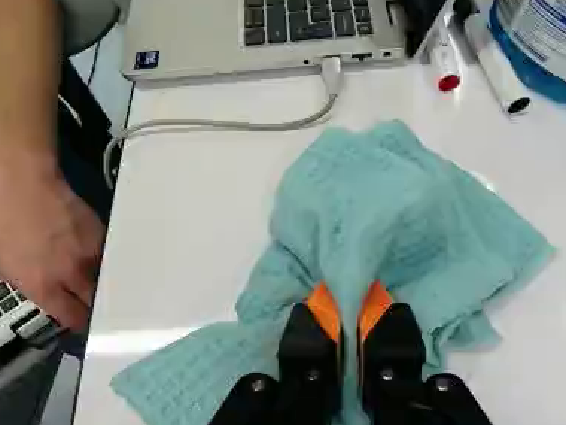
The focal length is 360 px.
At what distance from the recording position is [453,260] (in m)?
0.19

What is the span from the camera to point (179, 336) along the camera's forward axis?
215mm

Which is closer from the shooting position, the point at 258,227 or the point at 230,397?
the point at 230,397

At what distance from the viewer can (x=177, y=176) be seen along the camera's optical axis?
26.5 cm

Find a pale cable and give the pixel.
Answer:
(230, 127)

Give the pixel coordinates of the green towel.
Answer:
(395,208)

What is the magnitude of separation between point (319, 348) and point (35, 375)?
0.34 m

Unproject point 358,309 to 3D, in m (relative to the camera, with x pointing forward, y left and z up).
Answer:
(0.140, -0.031, -0.039)

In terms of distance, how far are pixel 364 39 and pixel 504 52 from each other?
0.11 metres

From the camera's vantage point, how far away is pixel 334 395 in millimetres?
125

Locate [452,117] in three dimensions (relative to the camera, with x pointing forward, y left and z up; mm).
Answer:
(252, -126, 72)

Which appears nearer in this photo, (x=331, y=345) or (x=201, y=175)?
(x=331, y=345)

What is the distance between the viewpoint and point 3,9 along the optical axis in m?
0.40

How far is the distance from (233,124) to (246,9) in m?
0.11

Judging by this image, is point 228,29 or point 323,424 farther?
point 228,29

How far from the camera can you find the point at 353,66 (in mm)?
287

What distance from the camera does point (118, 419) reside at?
0.20m

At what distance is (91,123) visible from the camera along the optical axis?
2.356 feet

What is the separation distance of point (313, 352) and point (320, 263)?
2.02 inches
